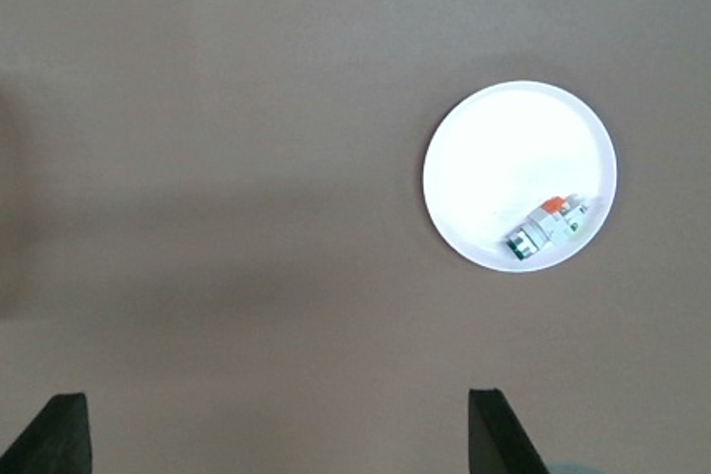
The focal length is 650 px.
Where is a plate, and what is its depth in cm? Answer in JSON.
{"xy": [522, 142], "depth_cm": 62.1}
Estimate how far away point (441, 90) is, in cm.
62.5
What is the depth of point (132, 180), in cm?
64.8
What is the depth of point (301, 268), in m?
0.652
